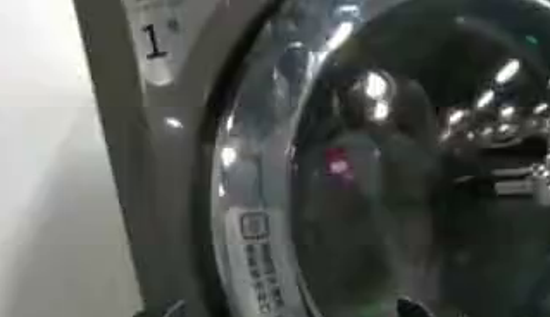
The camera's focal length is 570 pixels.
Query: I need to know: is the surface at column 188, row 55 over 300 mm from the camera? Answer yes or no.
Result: Yes
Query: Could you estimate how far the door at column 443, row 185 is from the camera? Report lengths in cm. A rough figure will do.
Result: Roughly 59 cm
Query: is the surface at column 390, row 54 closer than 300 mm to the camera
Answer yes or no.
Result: No
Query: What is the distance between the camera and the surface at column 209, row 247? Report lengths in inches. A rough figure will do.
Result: Roughly 20 in
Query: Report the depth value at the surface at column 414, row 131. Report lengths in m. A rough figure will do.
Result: Roughly 0.59 m
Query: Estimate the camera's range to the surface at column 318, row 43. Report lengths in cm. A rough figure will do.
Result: Roughly 53 cm
